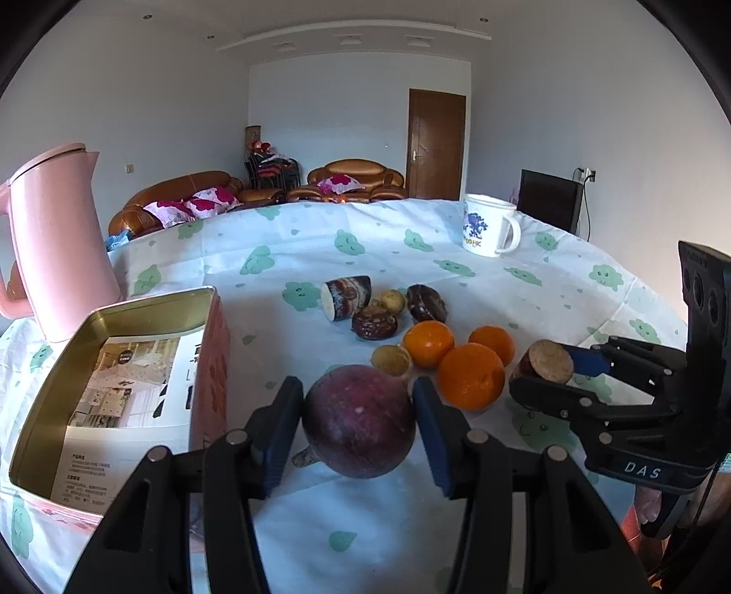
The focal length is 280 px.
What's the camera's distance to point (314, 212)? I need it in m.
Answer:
0.440 meters, roughly.
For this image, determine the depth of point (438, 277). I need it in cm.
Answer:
Close to 34.9 centimeters.
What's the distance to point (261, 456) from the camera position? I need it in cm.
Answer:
Roughly 7.0 centimeters from the viewpoint.
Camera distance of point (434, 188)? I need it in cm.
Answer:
398.2 centimeters from the camera.
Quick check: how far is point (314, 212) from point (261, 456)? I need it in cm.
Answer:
Just about 42.7 centimeters.
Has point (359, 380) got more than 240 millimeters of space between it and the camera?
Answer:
no
